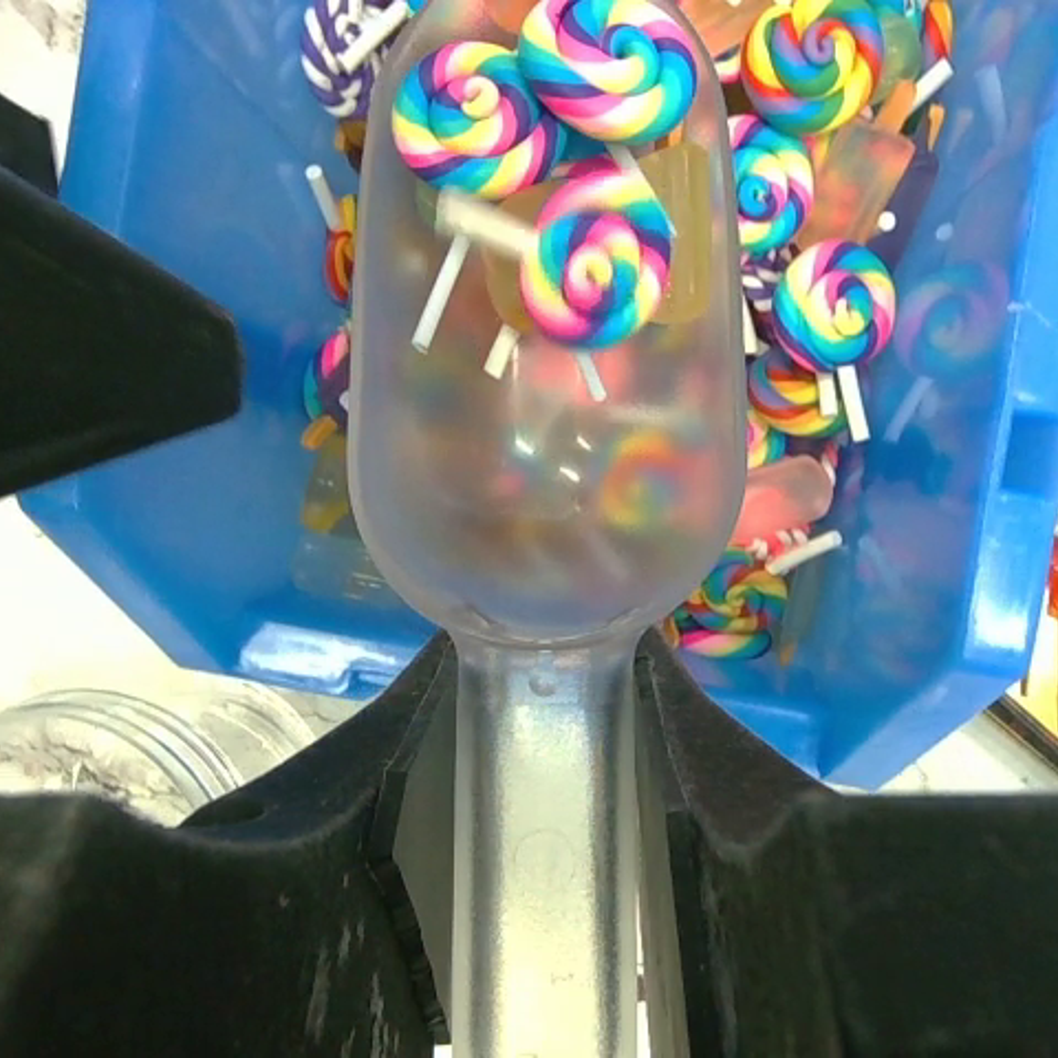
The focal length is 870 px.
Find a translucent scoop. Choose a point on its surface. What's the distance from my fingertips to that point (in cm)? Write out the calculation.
Where the fingertips would meet: at (559, 648), depth ≈ 14.9 cm
Translucent scoop: at (538, 516), depth ≈ 12.2 cm
Ahead = object depth − fingertip depth = 12.2 − 14.9 = -2.7 cm
Right of the fingertips ≈ -0.2 cm
Down from the fingertips ≈ -2.2 cm
Distance = √(ahead² + right² + down²) = √((-2.7)² + (-0.2)² + (-2.2)²) = 3.5 cm
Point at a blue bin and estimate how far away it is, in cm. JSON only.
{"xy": [197, 120], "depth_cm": 14.2}
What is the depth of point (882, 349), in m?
0.179
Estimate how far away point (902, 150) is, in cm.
16.7
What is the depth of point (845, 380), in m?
0.177
